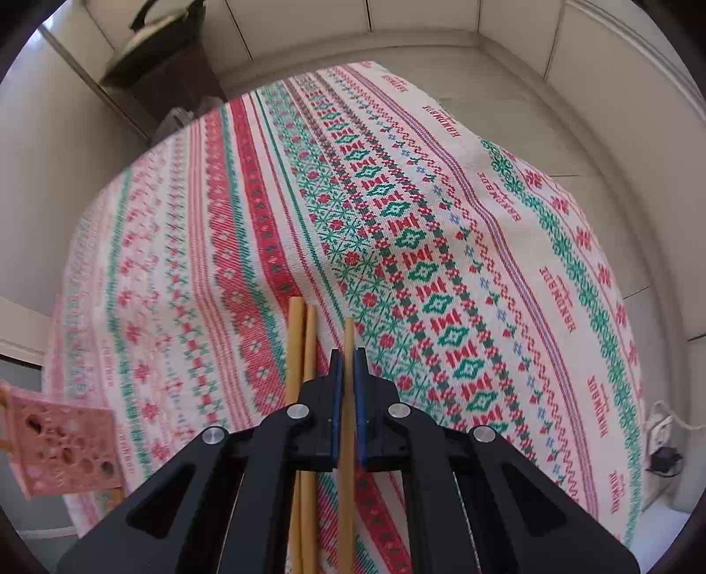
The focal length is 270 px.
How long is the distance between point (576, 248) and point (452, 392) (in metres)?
0.120

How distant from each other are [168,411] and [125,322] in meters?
0.076

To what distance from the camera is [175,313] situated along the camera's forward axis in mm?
145

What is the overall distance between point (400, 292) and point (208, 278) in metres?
0.109

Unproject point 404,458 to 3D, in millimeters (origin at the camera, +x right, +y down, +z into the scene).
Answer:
(16, 47, 66)

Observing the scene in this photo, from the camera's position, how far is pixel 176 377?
138mm

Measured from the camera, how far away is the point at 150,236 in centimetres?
16.8

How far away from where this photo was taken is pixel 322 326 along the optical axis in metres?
0.133

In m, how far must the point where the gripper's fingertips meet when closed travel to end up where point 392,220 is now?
0.076

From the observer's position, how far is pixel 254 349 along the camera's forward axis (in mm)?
136

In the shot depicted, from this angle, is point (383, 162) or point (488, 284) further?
point (383, 162)

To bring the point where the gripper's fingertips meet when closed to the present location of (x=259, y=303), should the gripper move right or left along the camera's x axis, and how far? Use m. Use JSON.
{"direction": "left", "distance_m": 0.048}

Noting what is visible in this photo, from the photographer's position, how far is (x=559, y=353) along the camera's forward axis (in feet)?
0.358

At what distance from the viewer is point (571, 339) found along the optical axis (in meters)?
0.110

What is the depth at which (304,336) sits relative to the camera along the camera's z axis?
0.131 metres

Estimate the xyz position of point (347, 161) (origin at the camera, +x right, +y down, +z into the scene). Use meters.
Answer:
(0.000, -0.081, 0.156)

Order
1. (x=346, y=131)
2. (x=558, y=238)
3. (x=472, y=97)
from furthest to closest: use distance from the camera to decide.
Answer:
(x=472, y=97) > (x=346, y=131) > (x=558, y=238)

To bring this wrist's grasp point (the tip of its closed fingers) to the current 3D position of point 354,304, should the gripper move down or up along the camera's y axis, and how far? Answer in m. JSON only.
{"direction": "up", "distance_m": 0.030}

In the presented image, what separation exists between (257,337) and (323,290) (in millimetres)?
43

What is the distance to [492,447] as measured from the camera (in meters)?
0.061

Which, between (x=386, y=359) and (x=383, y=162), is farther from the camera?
(x=383, y=162)

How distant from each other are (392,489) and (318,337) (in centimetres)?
8.5

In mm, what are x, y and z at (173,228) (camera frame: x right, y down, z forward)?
(-127, -46, 164)

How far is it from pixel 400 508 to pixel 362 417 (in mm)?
73

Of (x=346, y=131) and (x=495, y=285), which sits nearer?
(x=495, y=285)

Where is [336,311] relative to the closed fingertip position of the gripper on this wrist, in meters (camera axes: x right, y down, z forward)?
(-0.007, -0.027, 0.005)

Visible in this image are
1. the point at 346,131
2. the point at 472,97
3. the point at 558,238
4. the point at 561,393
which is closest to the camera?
the point at 561,393
